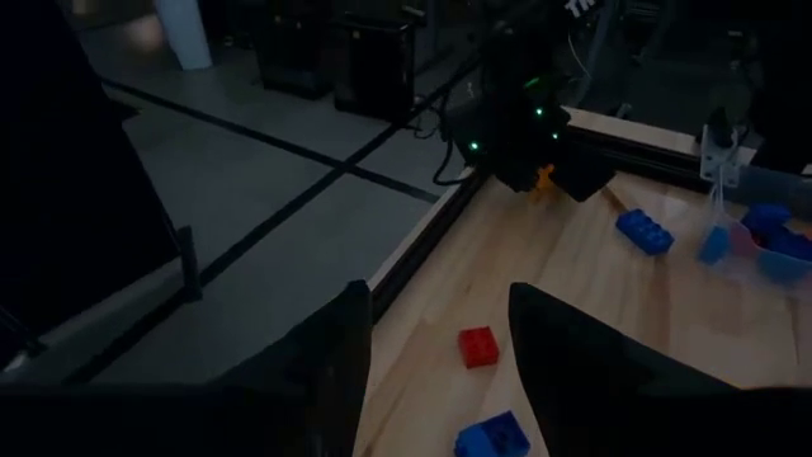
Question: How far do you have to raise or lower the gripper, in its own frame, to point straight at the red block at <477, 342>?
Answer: down by 0.182 meters

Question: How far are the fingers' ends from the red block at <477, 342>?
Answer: 0.309 meters

